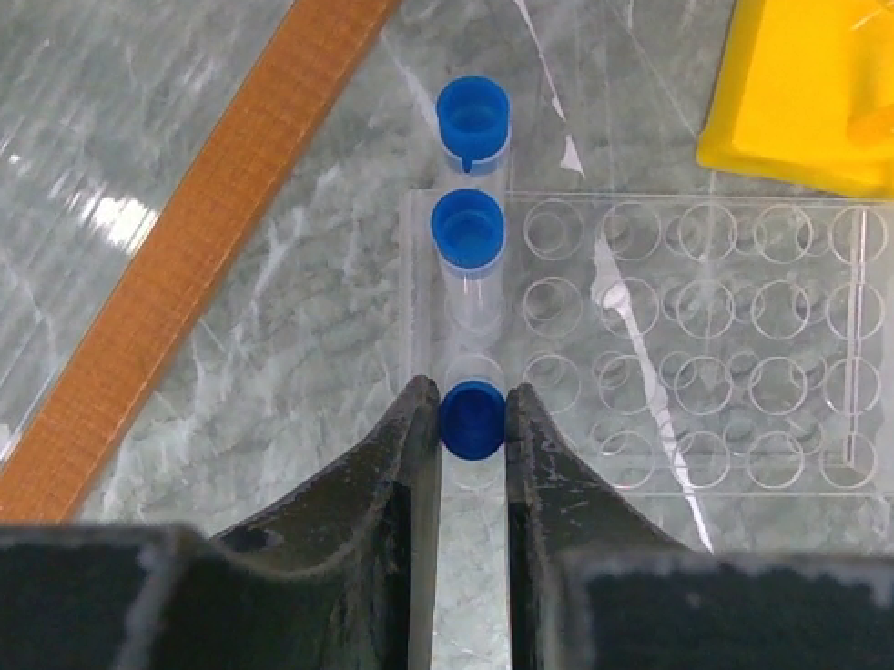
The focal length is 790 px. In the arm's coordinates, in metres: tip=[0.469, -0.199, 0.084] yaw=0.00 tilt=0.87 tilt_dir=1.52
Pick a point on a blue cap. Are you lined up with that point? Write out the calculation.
Blue cap: pixel (472, 401)
Spot straight below the gripper: (479, 397)
Error right in the picture: about -0.001 m
Error up in the picture: about 0.001 m
Picture right, in the arm's axes = (cos(yaw), sin(yaw)) = (cos(0.00), sin(0.00)) = (1.000, 0.000)
Picture up, in the arm's axes = (-sin(yaw), cos(yaw)) = (0.000, 1.000)
Move = error right * picture right + error up * picture up = -0.001 * (1.000, 0.000) + 0.001 * (0.000, 1.000) = (-0.001, 0.001) m
Target = tip + move = (0.469, -0.199) + (-0.001, 0.001) = (0.468, -0.198) m
Distance to move = sqrt((-0.001)^2 + 0.001^2) = 0.001 m
Lined up (within 0.02 m)? 0.001 < 0.02, so yes
